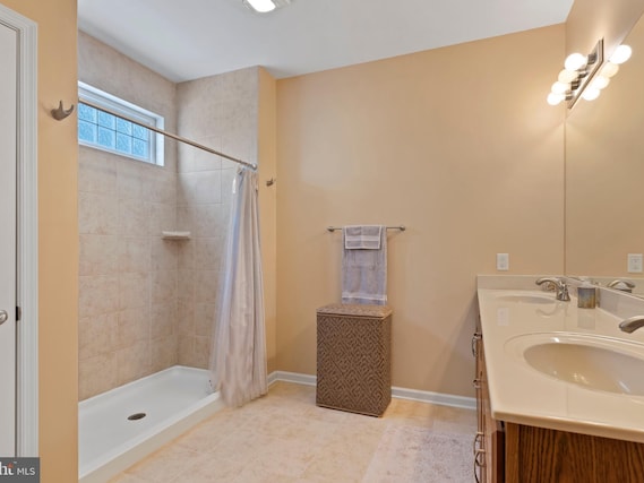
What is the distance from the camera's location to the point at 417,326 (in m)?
2.75

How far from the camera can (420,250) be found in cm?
274

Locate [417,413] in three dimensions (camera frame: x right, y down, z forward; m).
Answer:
(0.67, 1.20, 2.52)

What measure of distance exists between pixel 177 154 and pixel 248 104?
85 centimetres

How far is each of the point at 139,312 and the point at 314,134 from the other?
6.78ft

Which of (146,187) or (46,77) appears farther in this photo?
(146,187)

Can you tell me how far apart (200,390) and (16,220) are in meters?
2.03

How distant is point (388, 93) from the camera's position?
2.83 meters

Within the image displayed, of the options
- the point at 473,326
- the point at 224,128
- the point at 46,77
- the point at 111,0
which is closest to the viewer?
the point at 46,77

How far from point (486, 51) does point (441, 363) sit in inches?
90.0

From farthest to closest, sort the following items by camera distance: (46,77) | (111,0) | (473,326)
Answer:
(473,326) → (111,0) → (46,77)

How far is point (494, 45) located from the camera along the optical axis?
2.54 meters

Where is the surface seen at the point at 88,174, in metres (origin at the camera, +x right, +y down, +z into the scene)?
(-1.64, -0.47, 2.55)

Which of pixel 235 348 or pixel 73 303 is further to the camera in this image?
pixel 235 348

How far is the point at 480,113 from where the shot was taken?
2.58 metres

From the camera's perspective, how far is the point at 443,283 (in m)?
2.67

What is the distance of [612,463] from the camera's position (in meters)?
0.60

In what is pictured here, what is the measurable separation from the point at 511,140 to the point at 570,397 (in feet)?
7.30

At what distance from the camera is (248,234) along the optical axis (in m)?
2.71

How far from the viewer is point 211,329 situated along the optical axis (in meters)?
3.18

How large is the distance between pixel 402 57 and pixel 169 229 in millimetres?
2429

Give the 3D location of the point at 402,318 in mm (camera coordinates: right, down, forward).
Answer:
(623, 596, 2790)

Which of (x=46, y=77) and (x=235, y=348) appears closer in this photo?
(x=46, y=77)
